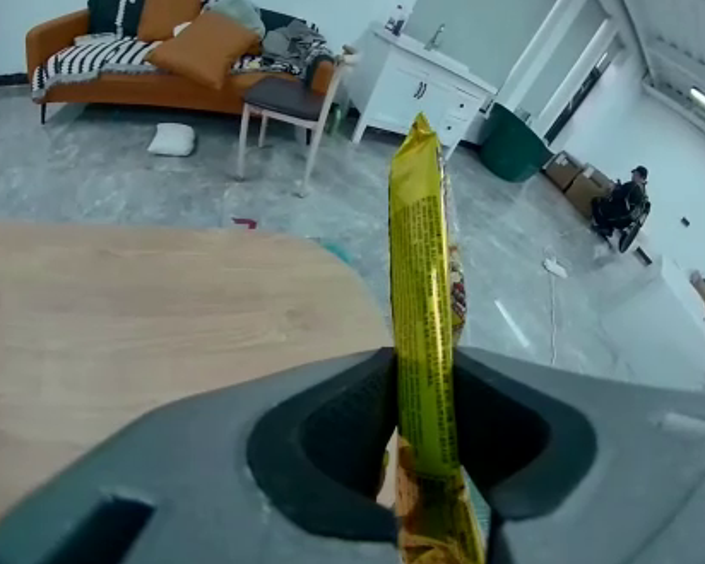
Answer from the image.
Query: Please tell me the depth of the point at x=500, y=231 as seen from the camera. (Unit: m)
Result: The point at x=500, y=231 is at a depth of 1.644 metres.
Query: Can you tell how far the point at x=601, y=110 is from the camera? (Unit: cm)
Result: The point at x=601, y=110 appears at a camera distance of 227.2 centimetres.
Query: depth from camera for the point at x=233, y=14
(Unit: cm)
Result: Along the camera's viewing axis, the point at x=233, y=14 is 97.3 centimetres out.
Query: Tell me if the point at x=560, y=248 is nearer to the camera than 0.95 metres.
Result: no
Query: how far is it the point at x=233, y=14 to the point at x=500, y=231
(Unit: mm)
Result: Straight-line distance, the point at x=233, y=14 to the point at x=500, y=231: 2269 millimetres.
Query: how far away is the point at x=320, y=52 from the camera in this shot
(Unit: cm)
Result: The depth of the point at x=320, y=52 is 109.0 centimetres.
